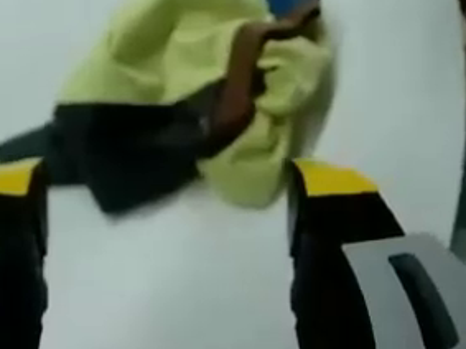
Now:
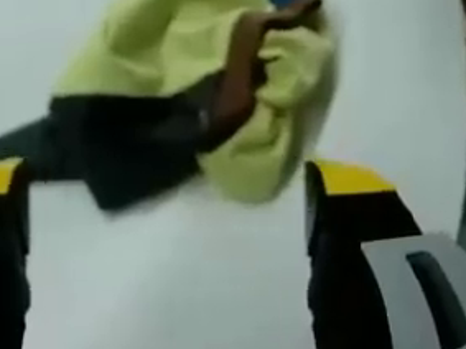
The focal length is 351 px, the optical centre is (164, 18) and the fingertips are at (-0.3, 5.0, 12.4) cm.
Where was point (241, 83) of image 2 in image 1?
[241, 91]
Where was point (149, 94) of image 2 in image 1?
[151, 102]
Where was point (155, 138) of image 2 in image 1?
[157, 144]
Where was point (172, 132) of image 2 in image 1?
[173, 139]
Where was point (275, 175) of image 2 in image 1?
[273, 180]
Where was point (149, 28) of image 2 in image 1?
[151, 38]
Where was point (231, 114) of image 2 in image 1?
[231, 121]
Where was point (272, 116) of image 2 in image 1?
[271, 123]
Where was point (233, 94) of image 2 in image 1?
[233, 102]
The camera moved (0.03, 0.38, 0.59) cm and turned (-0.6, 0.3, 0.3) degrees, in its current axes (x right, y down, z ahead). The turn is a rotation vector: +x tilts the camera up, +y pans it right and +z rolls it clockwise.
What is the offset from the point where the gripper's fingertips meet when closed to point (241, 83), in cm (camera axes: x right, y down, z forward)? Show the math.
Match in image 1: (241, 91)
Lens distortion: small
Without the rotation = (241, 91) rotated by (0.6, -0.3, -0.3) degrees = (239, 87)
Parallax in y = 87 - 83 = 4 px, too small to triangulate
Depth by eye ≈ 18.7 cm
Right of the camera ≈ 4.2 cm
Down from the camera ≈ 3.6 cm
Offset = (right, down, depth) - fingertips = (4.2, 3.6, 18.7) - (-0.3, 5.0, 12.4) = (4.5, -1.4, 6.3) cm
Between the fingers? no
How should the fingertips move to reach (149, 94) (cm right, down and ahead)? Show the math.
Match in image 1: (151, 102)
Lens distortion: small
Without the rotation = (151, 102) rotated by (0.6, -0.3, -0.3) degrees = (150, 98)
Parallax in y = 98 - 94 = 4 px, too small to triangulate
Depth by eye ≈ 19.8 cm
Right of the camera = (x - centre x) * depth / focal length = (149 - 164) * 19.8 / 351 = -0.8 cm
Down from the camera = (y - centre y) * depth / focal length = (94 - 18) * 19.8 / 351 = 4.3 cm
Offset = (right, down, depth) - fingertips = (-0.8, 4.3, 19.8) - (-0.3, 5.0, 12.4) = (-0.5, -0.7, 7.4) cm
Between the fingers? no
